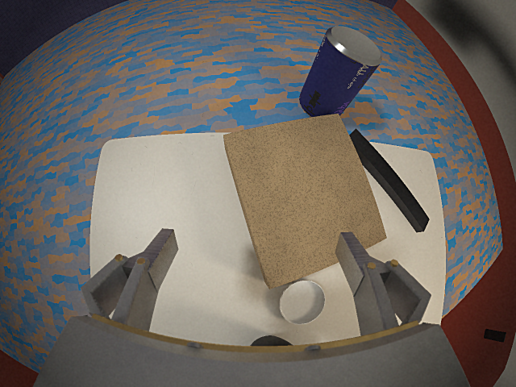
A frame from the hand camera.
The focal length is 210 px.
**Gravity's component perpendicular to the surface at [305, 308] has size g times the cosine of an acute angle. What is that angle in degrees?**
0°

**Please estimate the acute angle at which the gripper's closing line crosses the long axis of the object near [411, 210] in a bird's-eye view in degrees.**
45°

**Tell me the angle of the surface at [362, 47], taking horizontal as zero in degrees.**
0°

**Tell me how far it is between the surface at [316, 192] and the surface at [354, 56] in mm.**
141 mm

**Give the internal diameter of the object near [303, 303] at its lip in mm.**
51 mm

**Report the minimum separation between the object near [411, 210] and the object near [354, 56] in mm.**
28 mm

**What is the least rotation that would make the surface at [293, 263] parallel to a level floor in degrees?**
0°

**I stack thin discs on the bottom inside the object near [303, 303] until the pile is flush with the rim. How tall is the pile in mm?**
7 mm

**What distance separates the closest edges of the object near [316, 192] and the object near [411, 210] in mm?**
10 mm

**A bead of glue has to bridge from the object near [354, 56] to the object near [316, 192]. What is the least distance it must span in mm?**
7 mm

